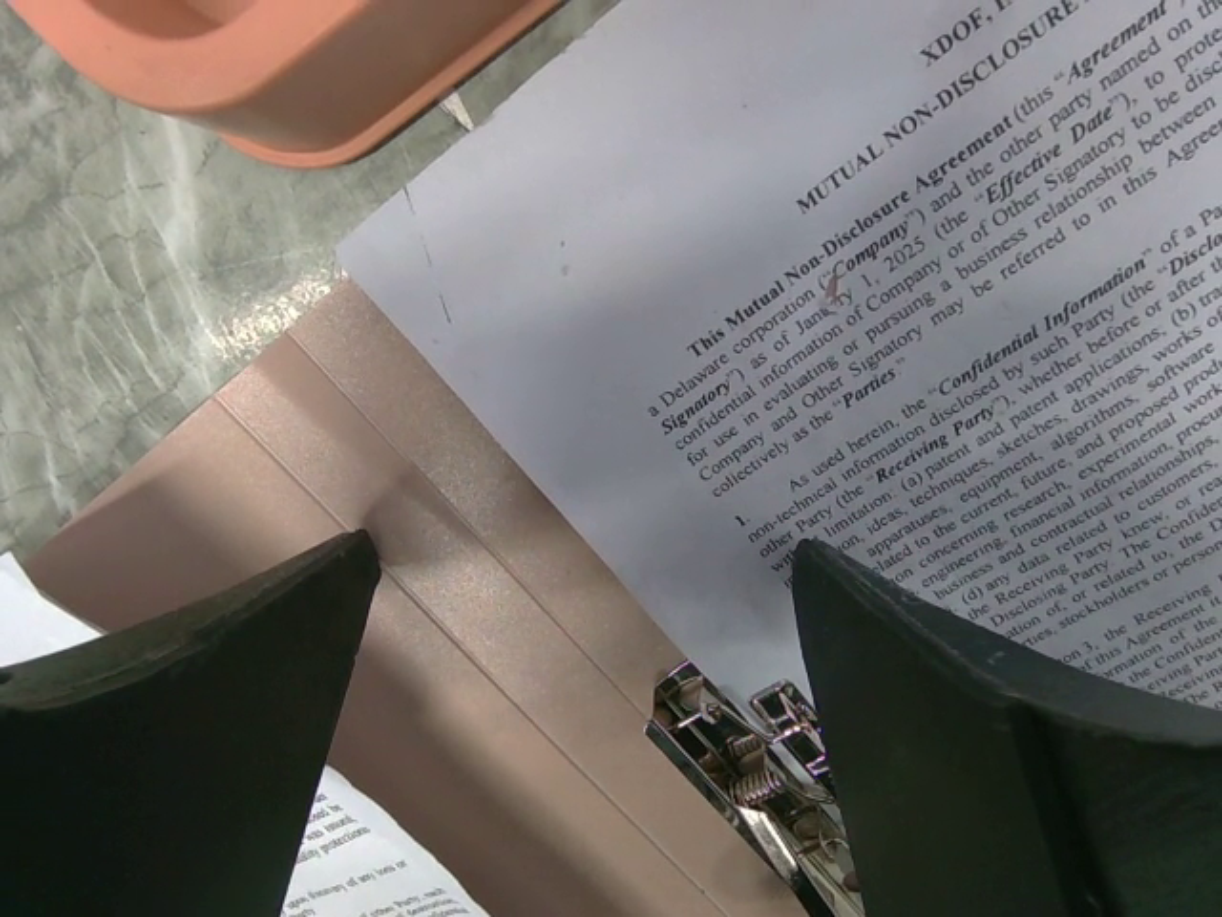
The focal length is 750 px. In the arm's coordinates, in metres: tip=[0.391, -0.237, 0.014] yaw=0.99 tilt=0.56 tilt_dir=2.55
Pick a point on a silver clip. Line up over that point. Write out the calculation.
Silver clip: at (766, 774)
Spot straight below the gripper: (579, 548)
Error right in the picture ≈ 0.041 m
Error up in the picture ≈ -0.053 m
Picture right, in the arm's axes = (cos(yaw), sin(yaw)) = (cos(0.99), sin(0.99)) = (0.549, 0.836)
Picture up, in the arm's axes = (-sin(yaw), cos(yaw)) = (-0.836, 0.549)
Move = error right * picture right + error up * picture up = 0.041 * (0.549, 0.836) + (-0.053) * (-0.836, 0.549) = (0.067, 0.005) m
New position = tip + move = (0.391, -0.237) + (0.067, 0.005) = (0.458, -0.232) m
Distance to move = sqrt(0.067^2 + 0.005^2) = 0.067 m
Lined up before moving (within 0.02 m)? 0.067 >= 0.02, so no
